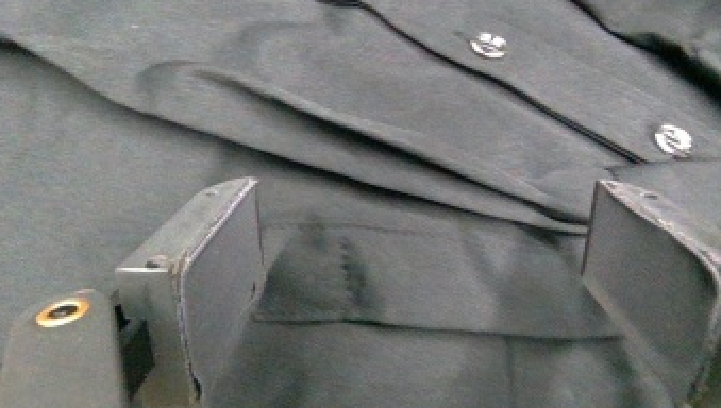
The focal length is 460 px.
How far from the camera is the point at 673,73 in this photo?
149 millimetres

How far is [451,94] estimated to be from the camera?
14.1cm

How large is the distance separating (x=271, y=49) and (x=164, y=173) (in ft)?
0.166

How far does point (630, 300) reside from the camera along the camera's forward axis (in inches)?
3.15

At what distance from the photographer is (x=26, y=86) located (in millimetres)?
134

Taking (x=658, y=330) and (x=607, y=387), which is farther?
(x=607, y=387)

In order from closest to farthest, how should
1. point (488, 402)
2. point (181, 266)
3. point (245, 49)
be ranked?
1. point (181, 266)
2. point (488, 402)
3. point (245, 49)

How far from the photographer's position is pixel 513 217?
0.124m

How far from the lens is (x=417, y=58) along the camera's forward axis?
0.145m

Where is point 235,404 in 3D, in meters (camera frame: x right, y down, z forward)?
(-0.027, 0.044, 0.103)

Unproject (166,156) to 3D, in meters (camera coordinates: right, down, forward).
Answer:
(-0.052, -0.013, 0.127)

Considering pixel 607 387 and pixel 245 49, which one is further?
pixel 245 49

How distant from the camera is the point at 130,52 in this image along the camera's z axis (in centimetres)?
14.1

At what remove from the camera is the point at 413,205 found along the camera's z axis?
0.411 ft

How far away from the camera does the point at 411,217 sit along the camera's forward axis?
0.406 feet

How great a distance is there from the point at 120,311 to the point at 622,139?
0.137 metres

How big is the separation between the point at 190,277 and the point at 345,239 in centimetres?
5.6

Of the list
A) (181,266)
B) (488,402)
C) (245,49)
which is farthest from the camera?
(245,49)

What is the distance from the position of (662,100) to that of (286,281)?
13.1 cm

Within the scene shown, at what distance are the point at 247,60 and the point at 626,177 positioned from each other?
117 millimetres

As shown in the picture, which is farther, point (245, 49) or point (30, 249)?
point (245, 49)

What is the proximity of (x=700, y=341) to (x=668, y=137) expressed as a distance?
0.094 m

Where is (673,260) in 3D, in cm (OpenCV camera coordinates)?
(4.9, 0.9, 6.9)
